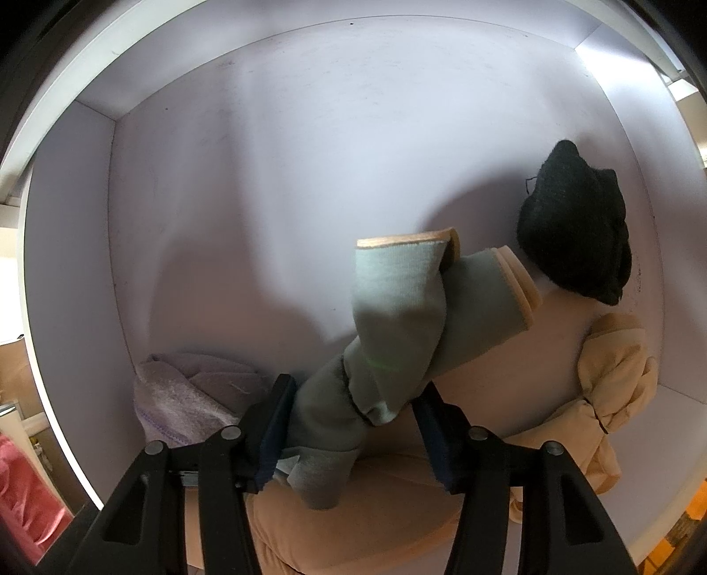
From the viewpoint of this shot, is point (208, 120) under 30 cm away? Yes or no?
yes
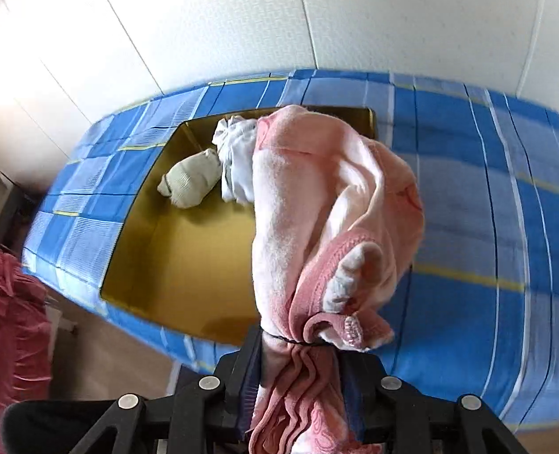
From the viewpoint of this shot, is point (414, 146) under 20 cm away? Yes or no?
no
